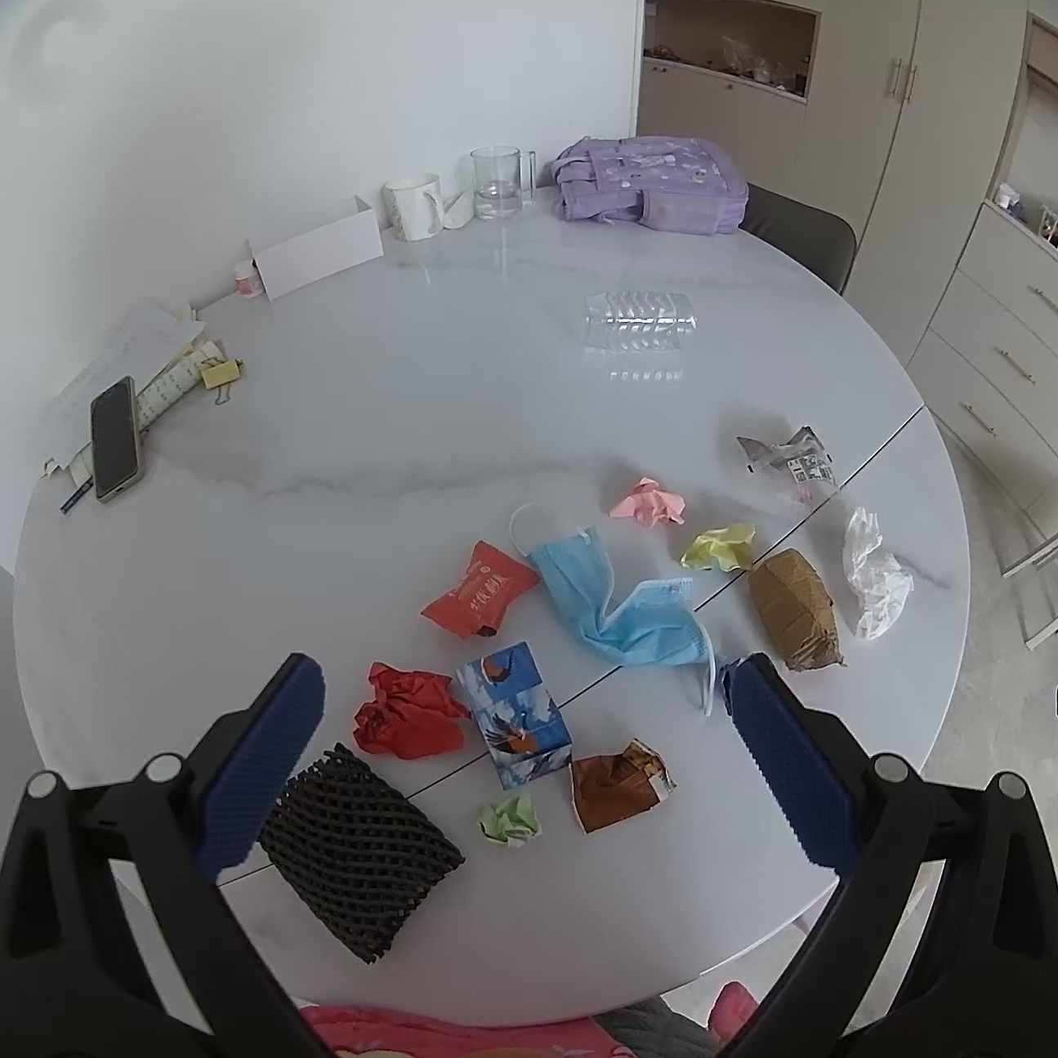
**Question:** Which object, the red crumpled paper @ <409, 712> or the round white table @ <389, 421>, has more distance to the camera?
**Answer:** the round white table

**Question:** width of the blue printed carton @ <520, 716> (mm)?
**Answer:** approximately 48 millimetres

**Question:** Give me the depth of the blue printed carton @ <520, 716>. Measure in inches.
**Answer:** approximately 11.6 inches

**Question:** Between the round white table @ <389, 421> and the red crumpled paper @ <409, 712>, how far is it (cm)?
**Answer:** approximately 29.0 centimetres

